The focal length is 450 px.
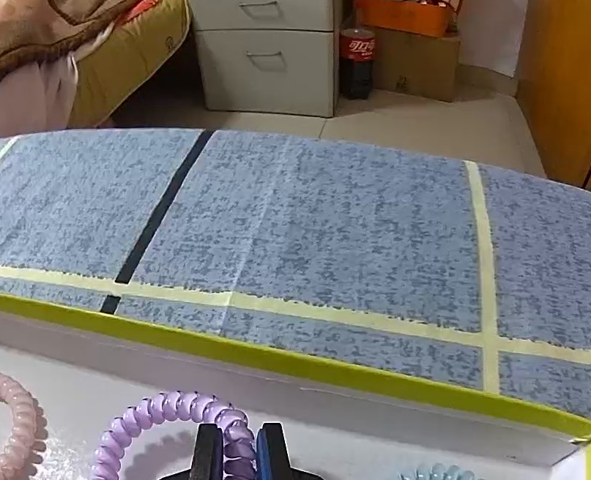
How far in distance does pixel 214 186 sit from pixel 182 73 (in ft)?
4.037

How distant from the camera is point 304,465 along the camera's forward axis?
0.411ft

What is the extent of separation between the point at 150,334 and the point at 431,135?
124.4 centimetres

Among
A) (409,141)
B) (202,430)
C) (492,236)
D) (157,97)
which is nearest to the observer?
(202,430)

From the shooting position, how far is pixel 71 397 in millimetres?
140

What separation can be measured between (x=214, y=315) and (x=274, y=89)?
1.177 m

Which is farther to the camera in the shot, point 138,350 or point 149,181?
point 149,181

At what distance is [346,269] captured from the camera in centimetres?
18.6

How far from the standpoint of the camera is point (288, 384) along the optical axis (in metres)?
0.126

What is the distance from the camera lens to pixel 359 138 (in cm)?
121.7

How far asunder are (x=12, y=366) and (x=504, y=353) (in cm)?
19.6

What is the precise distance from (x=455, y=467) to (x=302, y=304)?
0.084m

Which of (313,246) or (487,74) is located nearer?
(313,246)

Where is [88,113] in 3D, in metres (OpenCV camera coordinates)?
(-0.399, -0.271, 0.815)

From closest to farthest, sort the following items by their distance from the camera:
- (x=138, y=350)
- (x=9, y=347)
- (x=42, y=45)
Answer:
1. (x=138, y=350)
2. (x=9, y=347)
3. (x=42, y=45)

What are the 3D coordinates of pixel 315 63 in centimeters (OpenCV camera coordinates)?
(6.5, -48.9, 117.6)

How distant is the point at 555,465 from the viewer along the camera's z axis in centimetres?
11.9

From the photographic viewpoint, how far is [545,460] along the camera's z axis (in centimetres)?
11.9

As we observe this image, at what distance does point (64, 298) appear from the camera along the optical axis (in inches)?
6.97

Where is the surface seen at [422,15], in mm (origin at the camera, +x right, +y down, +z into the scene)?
(399, -694, 1219)

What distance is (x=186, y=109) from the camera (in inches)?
52.43

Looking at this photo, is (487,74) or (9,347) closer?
(9,347)

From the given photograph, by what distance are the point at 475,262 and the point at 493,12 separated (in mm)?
1523
